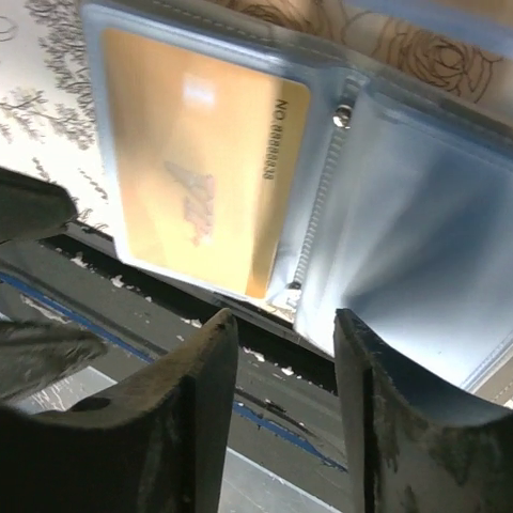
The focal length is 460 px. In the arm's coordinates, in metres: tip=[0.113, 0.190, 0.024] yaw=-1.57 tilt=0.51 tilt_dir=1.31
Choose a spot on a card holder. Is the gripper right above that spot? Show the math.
Card holder: pixel (467, 230)
Where the gripper would land: (304, 291)
Offset right in the picture ≈ 0.044 m
Offset up in the picture ≈ 0.045 m
Picture right, in the arm's axes = (cos(yaw), sin(yaw)) = (cos(-1.57), sin(-1.57)) = (0.001, -1.000)
Picture up, in the arm's axes = (-sin(yaw), cos(yaw)) = (1.000, 0.001)
Move = offset right × picture right + offset up × picture up = 0.044 × (0.001, -1.000) + 0.045 × (1.000, 0.001) = (0.045, -0.044) m
Goal = tip + move = (0.113, 0.190) + (0.045, -0.044) = (0.158, 0.146) m
Length of the move = √(0.045² + (-0.044)²) = 0.063 m
Lined up (within 0.02 m)? 0.063 ≥ 0.02, so no
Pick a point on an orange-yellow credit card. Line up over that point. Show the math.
Orange-yellow credit card: pixel (208, 114)
Where the gripper would land: (304, 291)
Offset right in the picture ≈ -0.024 m
Offset up in the picture ≈ 0.062 m
Picture right, in the arm's axes = (cos(yaw), sin(yaw)) = (cos(-1.57), sin(-1.57)) = (0.001, -1.000)
Picture up, in the arm's axes = (-sin(yaw), cos(yaw)) = (1.000, 0.001)
Move = offset right × picture right + offset up × picture up = -0.024 × (0.001, -1.000) + 0.062 × (1.000, 0.001) = (0.062, 0.024) m
Goal = tip + move = (0.113, 0.190) + (0.062, 0.024) = (0.175, 0.214) m
Length of the move = √(0.062² + 0.024²) = 0.066 m
Lined up before moving (within 0.02 m)? 0.066 ≥ 0.02, so no
